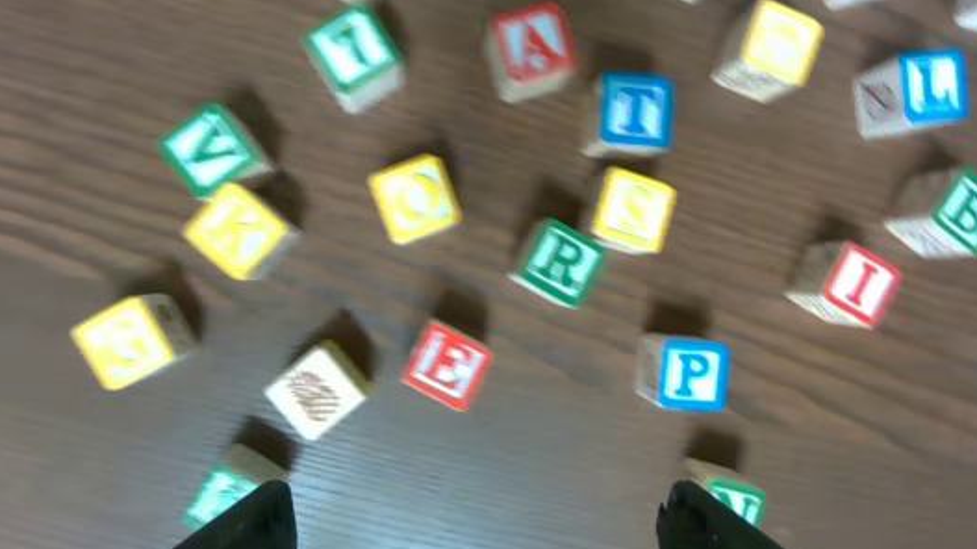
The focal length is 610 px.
If a robot wrongly reported which side of the green cube at (x=562, y=262) the plain yellowish cube at (x=132, y=338) is on, what did it report, left or right?
right

Pushing the green cube at (x=562, y=262) over toward the plain yellowish cube at (x=132, y=338): left or right, camera view?
left

